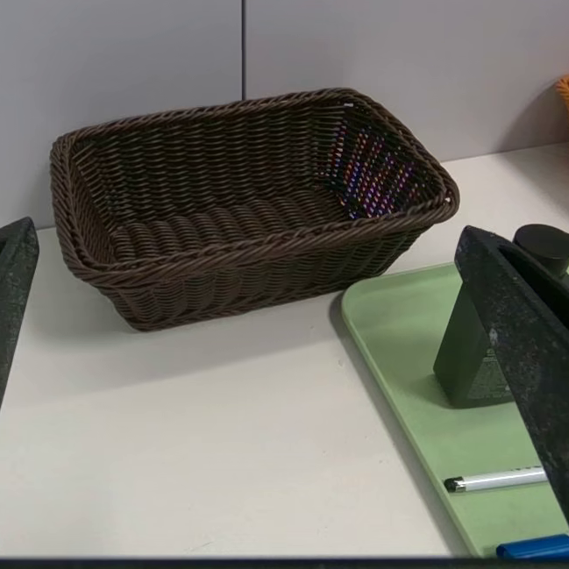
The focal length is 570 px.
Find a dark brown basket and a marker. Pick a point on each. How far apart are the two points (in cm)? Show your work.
Dark brown basket: pixel (247, 203), depth ≈ 56.8 cm
Marker: pixel (523, 475), depth ≈ 34.4 cm
Difference across the image ≈ 24.1 cm
Depth difference = 56.8 - 34.4 = 22.4 cm
Total distance = √(difference across the image² + depth difference²) = √(24.1² + 22.4²) = 32.9 cm
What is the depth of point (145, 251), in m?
0.516
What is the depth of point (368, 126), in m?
0.512
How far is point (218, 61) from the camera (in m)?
0.496
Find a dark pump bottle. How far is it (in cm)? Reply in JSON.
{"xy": [469, 373], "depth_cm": 36.3}
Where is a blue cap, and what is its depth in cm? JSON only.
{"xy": [551, 545], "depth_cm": 30.5}
